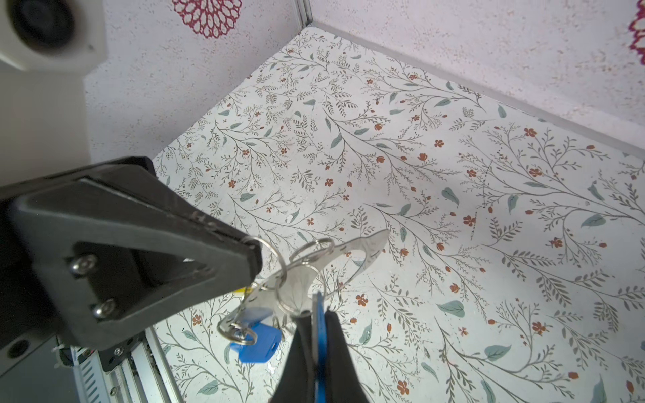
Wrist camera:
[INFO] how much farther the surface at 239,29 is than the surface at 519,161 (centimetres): 23
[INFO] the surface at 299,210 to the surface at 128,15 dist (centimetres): 50
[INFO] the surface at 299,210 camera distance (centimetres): 42
